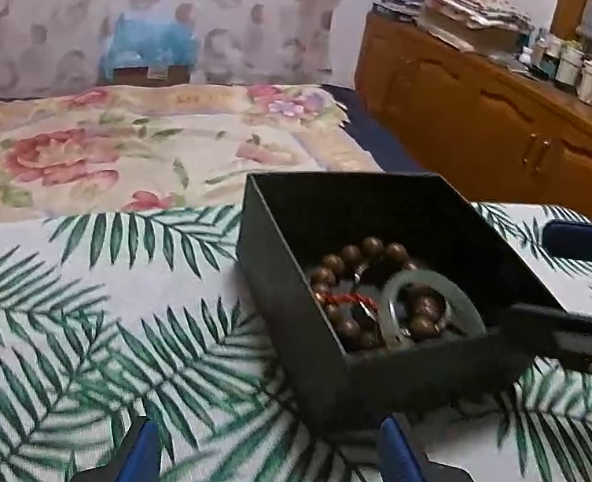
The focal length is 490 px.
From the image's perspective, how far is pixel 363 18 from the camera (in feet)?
6.99

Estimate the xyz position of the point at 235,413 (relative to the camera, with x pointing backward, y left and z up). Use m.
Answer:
(-0.200, 0.026, -0.074)

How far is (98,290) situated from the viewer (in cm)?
24.4

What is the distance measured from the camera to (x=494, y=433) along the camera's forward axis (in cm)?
21.4

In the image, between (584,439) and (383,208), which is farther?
(383,208)

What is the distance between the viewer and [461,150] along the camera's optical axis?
1695 millimetres

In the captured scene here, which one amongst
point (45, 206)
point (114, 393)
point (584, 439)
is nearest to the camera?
point (114, 393)

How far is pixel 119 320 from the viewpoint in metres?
0.23

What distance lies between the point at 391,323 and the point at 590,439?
13.9 centimetres

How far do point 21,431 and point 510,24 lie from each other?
189.7 centimetres

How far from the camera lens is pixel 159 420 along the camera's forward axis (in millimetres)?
189

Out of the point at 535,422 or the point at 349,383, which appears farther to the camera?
the point at 535,422

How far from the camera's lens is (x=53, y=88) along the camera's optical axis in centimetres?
177.1

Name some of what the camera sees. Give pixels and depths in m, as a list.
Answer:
- black box [430,375]: 0.189 m
- cluttered wooden sideboard [509,115]: 1.463 m
- floral bed cover [84,146]: 1.001 m

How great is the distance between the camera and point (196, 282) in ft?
0.86

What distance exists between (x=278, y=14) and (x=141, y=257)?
76.85 inches

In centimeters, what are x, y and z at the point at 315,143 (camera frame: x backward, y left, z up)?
(-119.5, -5.0, 24.3)

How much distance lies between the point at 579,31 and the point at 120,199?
183.2cm
